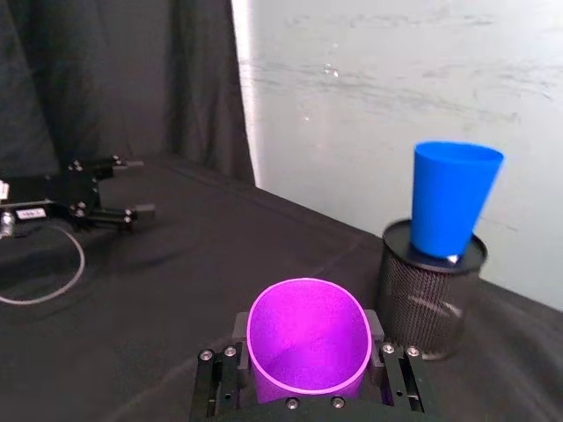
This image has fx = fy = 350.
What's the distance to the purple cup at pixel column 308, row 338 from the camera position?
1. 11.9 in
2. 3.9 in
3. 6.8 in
3. 6.8 in
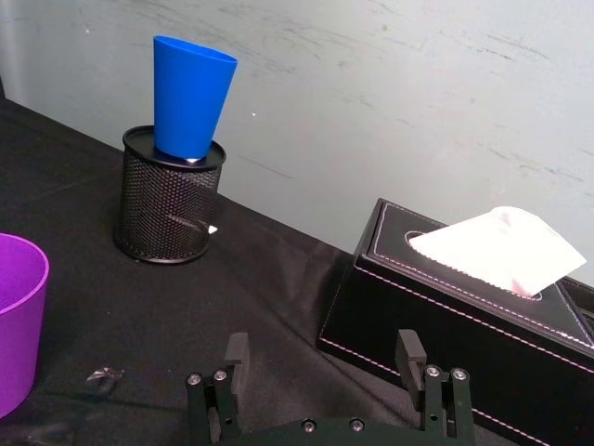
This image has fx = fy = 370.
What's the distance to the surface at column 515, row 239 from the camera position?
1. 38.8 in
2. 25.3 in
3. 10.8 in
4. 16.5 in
3. 10.8 in
